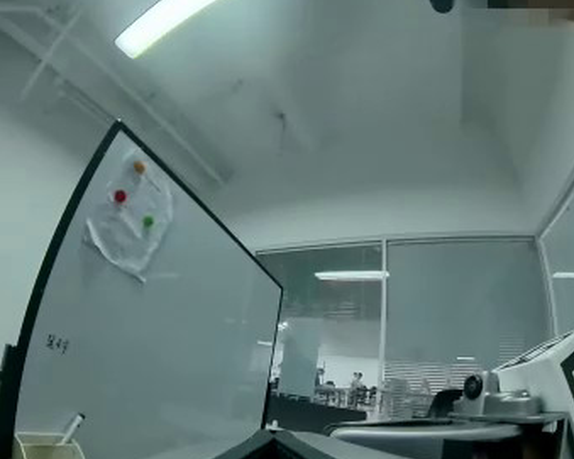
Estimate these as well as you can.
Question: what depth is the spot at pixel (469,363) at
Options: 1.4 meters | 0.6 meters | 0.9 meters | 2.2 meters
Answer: 1.4 meters

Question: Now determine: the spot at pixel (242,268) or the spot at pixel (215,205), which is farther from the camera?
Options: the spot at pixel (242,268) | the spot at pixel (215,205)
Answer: the spot at pixel (215,205)

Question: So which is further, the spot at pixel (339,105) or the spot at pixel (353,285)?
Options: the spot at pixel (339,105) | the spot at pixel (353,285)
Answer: the spot at pixel (339,105)

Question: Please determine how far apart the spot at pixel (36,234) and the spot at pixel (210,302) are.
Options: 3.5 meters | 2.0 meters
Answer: 2.0 meters

